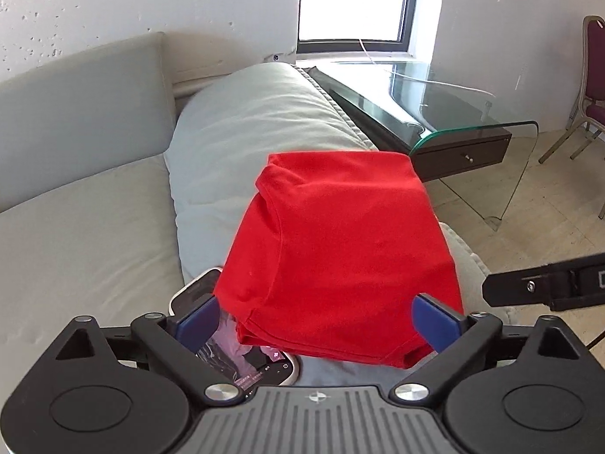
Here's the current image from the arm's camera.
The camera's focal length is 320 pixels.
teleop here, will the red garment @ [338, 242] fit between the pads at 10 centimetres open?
no

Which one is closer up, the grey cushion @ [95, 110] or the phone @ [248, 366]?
phone

